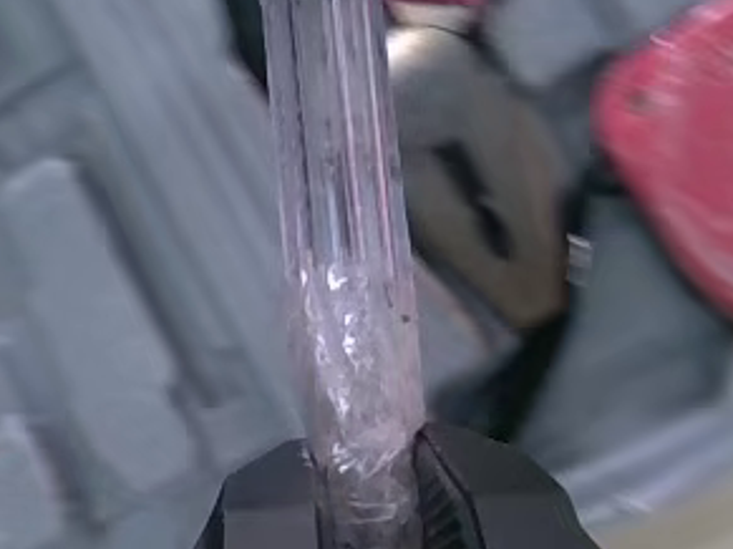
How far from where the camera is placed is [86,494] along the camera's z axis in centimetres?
17.8

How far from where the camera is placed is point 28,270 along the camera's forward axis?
0.587 feet

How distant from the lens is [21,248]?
0.588ft

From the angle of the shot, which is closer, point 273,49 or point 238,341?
point 273,49

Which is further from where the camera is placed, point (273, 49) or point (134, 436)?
point (134, 436)

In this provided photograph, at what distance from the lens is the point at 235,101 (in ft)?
0.580

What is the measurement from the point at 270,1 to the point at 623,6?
8.3cm

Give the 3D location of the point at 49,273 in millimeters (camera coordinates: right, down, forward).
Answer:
(-58, 0, 178)

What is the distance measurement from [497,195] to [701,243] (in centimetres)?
3.3

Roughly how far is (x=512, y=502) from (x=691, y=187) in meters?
0.100

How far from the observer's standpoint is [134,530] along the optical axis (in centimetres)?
17.7

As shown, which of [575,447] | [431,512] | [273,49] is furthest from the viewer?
[575,447]

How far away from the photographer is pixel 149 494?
17.4 centimetres

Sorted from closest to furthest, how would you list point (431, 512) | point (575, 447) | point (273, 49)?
point (431, 512), point (273, 49), point (575, 447)

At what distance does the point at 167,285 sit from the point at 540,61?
0.075m

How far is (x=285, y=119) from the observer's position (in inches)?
4.27

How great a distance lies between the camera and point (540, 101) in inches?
6.88

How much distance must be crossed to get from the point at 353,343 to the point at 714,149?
91mm

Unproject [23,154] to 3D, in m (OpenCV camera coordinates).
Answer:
(-0.065, -0.023, 0.186)

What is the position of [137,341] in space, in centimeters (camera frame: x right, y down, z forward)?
(-4.1, 1.2, 17.5)

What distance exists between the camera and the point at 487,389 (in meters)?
0.172

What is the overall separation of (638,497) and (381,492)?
8.2 cm

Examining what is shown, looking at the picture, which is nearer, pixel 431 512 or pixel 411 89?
pixel 431 512
